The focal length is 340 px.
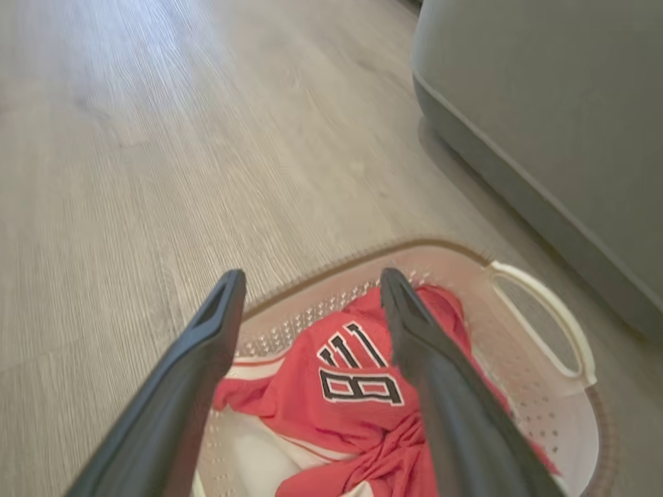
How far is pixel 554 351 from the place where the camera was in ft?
0.92

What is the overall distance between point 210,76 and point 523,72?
574mm

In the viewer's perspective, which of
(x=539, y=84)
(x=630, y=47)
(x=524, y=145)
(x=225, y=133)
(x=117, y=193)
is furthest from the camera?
(x=225, y=133)

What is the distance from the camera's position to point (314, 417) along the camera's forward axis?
10.83 inches

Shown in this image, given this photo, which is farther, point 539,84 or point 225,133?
point 225,133

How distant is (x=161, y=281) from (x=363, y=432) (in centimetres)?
32.3

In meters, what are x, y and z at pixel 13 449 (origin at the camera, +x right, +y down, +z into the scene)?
(-0.344, 0.219, 0.343)

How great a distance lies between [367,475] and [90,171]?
58.5 centimetres

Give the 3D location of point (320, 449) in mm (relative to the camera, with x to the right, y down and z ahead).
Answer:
(-9, 168, 284)

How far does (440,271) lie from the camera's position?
0.34 m

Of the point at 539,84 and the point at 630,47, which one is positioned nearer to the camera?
the point at 630,47

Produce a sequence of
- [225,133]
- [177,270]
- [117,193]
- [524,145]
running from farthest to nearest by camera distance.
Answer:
[225,133] → [117,193] → [177,270] → [524,145]

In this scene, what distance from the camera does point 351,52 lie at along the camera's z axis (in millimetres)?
730

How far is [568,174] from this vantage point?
0.35m

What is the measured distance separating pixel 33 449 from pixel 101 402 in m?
0.08

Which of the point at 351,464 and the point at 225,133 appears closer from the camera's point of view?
the point at 351,464

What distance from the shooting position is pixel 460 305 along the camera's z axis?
1.144 ft

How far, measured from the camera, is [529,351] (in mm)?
295

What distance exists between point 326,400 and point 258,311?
0.292 ft

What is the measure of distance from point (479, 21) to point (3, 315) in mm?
685

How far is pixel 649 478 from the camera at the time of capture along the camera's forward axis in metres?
0.36

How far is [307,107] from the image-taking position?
2.077 feet

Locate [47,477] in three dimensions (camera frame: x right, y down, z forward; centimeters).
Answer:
(-29.6, 24.0, 33.3)
